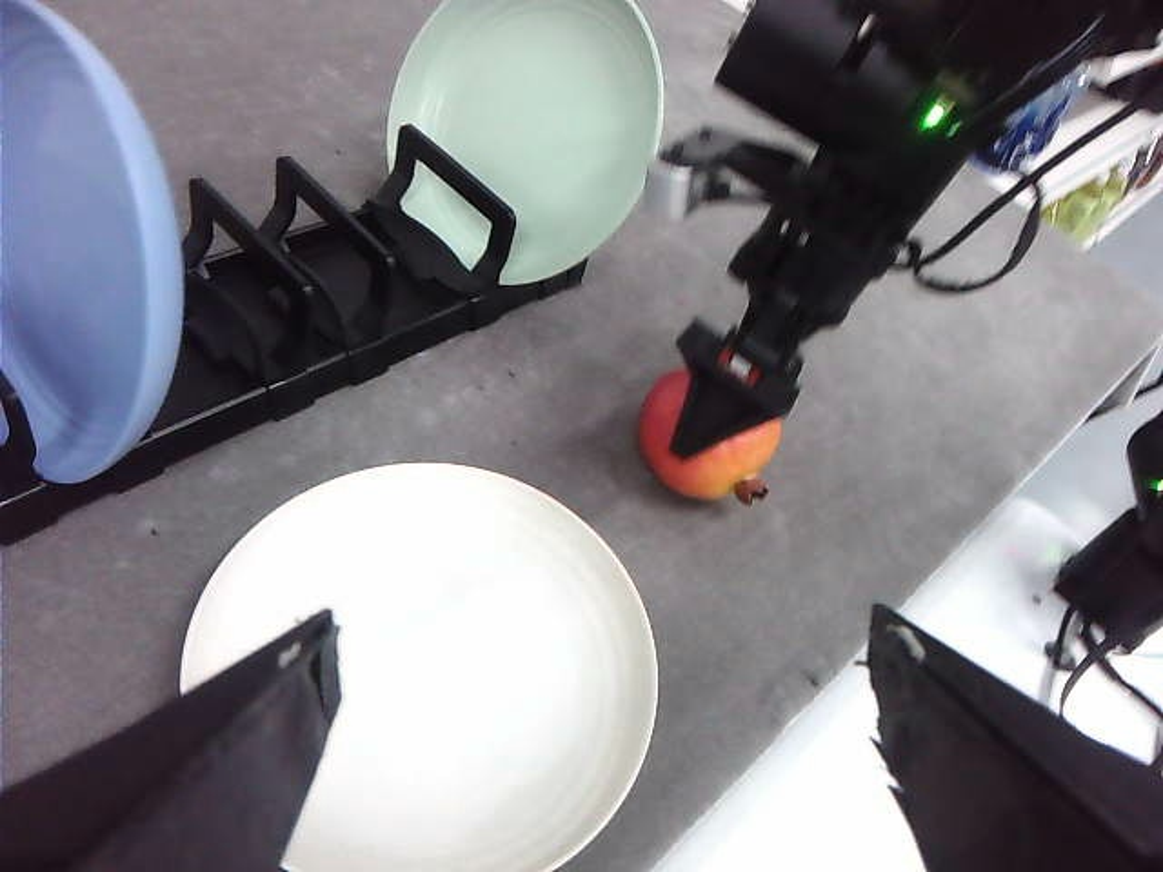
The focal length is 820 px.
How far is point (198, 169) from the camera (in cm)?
56.8
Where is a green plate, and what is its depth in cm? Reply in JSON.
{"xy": [538, 91], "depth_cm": 55.0}
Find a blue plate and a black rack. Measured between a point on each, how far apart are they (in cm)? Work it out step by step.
Blue plate: at (91, 244), depth ≈ 36.9 cm
Black rack: at (300, 317), depth ≈ 42.5 cm
Difference across the image ≈ 7.6 cm
Depth difference = 42.5 - 36.9 = 5.6 cm
Total distance = √(difference across the image² + depth difference²) = √(7.6² + 5.6²) = 9.4 cm
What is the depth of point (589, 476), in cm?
48.8
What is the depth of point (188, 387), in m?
0.442
